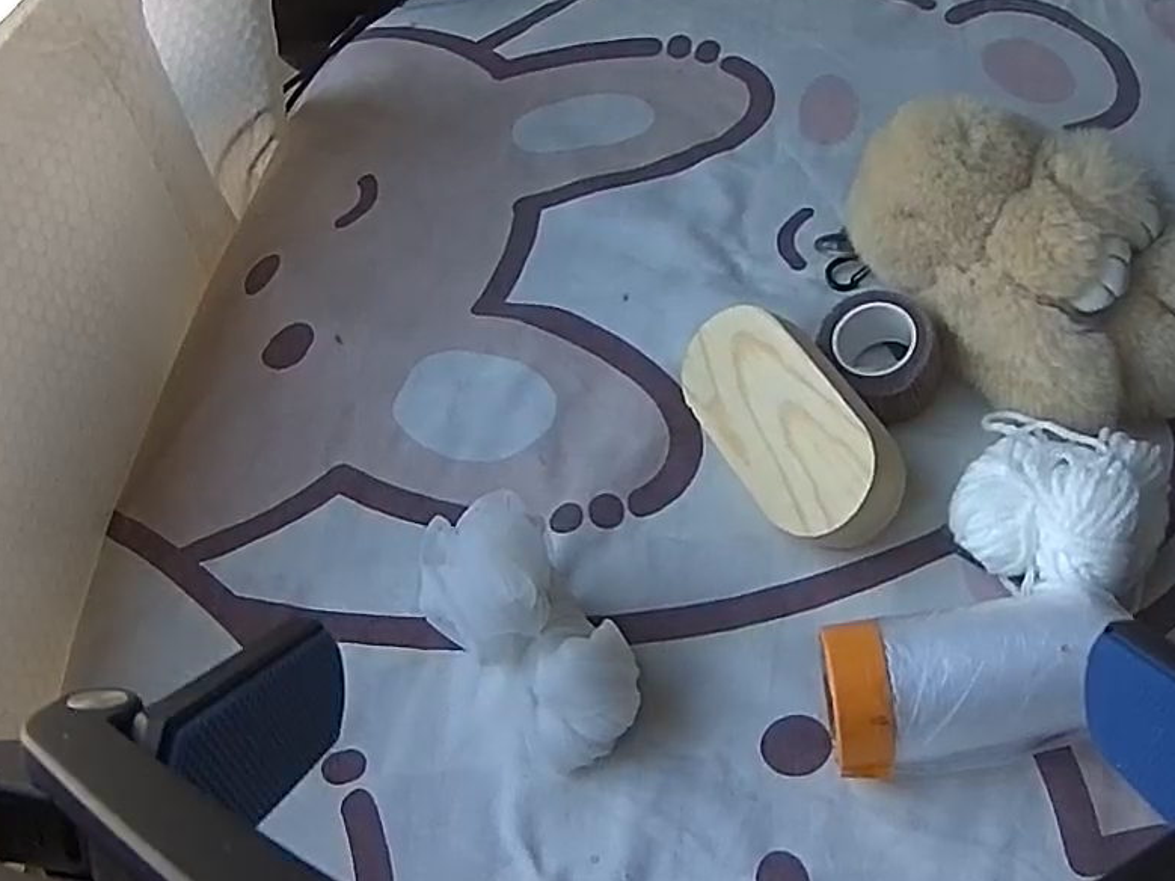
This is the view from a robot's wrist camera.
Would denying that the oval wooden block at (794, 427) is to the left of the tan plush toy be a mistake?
yes
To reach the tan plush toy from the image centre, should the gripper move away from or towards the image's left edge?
away from
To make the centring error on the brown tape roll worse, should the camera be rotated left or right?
left
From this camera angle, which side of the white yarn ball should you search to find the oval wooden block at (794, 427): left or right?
left
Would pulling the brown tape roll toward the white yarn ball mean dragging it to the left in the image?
no
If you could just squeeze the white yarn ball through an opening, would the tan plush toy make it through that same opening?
no
